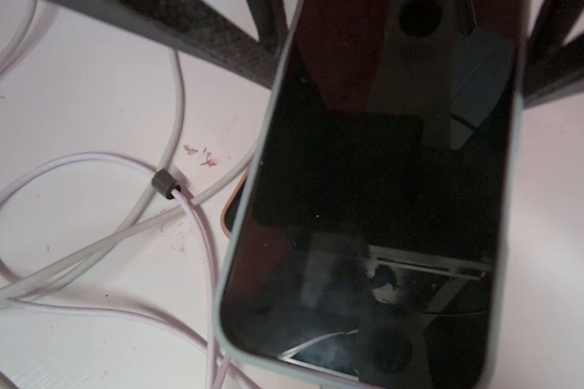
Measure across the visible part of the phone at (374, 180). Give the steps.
Physical span ≈ 7.2 cm
Edges: (252, 165), (506, 197)
Apparent span = √((506 - 252)² + (197 - 165)²) = 256 px
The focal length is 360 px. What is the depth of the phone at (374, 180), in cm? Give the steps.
Distance = focal length × physical span / apparent span = 360 × 7.2 / 256 = 10.1 cm
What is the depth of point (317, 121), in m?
0.109
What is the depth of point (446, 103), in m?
0.104
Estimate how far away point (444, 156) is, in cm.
10.0
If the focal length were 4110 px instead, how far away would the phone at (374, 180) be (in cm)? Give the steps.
Distance = focal length × physical span / apparent span = 4110 × 7.2 / 256 = 115.6 cm
